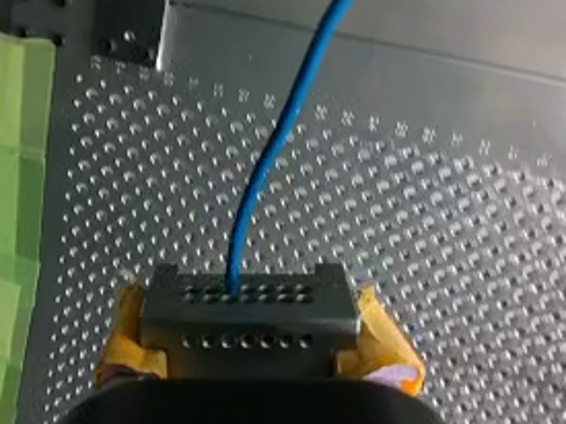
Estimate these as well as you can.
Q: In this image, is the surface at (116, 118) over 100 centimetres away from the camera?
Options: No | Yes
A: No
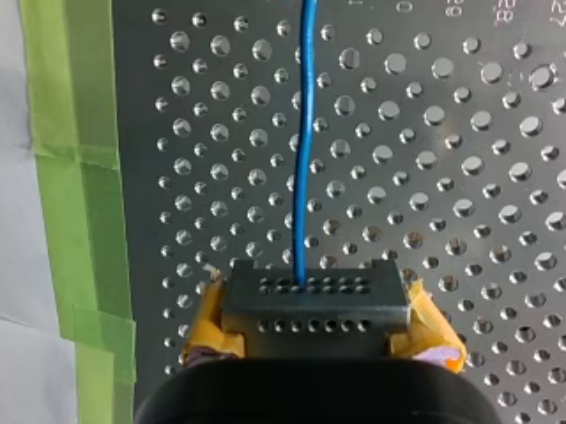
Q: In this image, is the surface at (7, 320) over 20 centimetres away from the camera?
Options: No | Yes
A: Yes
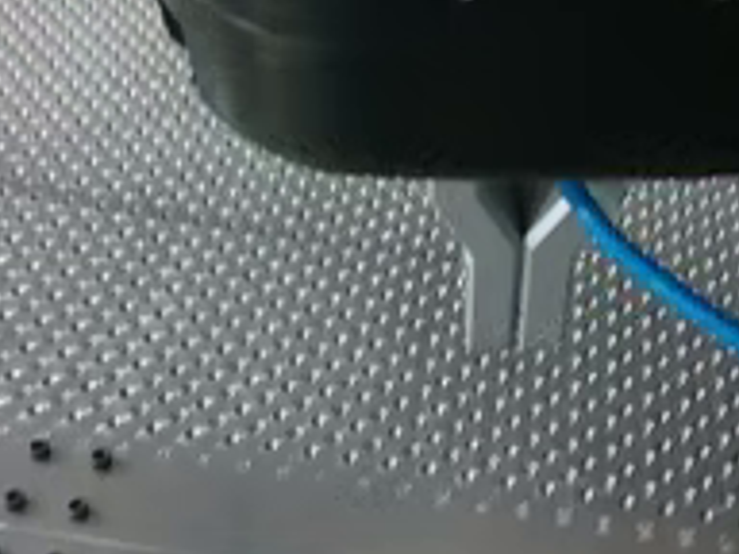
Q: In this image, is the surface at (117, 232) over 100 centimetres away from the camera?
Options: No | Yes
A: No
